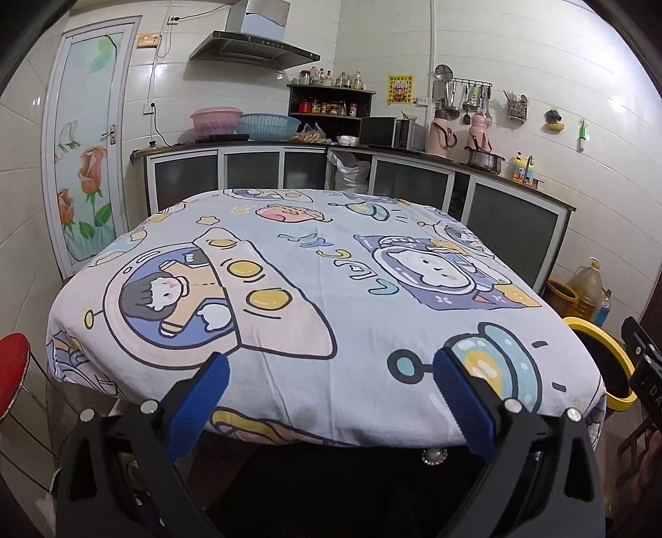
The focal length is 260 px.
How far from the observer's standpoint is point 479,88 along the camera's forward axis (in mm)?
1295

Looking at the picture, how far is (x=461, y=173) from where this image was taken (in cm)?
127.7

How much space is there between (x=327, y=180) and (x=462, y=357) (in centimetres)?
200.3

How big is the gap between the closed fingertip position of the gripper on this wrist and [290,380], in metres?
0.071

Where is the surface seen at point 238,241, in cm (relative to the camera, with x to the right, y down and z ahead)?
(-15.4, -6.7, 39.8)

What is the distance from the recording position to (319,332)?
22.2cm

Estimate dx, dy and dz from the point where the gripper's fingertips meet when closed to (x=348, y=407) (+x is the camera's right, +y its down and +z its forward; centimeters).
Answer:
(1.3, 5.6, 3.9)

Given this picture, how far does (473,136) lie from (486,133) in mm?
123

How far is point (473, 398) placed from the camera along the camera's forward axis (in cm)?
7.0

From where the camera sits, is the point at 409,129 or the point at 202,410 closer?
the point at 202,410

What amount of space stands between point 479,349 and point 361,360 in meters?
0.123

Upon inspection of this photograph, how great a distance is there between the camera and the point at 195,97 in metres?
1.366

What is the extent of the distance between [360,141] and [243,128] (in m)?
0.964

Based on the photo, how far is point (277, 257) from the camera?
1.189ft

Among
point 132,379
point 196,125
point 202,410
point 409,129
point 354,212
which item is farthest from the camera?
point 409,129

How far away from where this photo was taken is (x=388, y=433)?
15.9 centimetres

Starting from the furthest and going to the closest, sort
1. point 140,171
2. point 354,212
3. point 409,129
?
point 409,129 > point 140,171 > point 354,212

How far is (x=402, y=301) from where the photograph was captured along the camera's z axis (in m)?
0.287

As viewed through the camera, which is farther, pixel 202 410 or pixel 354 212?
pixel 354 212

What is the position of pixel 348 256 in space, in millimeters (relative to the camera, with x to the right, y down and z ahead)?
(26, -39, 389)

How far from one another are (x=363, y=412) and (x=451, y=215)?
5.076 ft

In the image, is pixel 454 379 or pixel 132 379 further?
pixel 132 379

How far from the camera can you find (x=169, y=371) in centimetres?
17.5

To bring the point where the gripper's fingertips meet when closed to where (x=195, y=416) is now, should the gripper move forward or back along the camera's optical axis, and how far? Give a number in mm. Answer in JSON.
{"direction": "back", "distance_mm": 58}

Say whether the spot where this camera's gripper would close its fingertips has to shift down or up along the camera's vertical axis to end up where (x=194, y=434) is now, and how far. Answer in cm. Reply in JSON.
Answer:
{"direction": "down", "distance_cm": 2.0}

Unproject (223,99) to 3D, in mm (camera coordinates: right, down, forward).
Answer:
(-880, -1499, 1546)

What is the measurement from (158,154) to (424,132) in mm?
1904
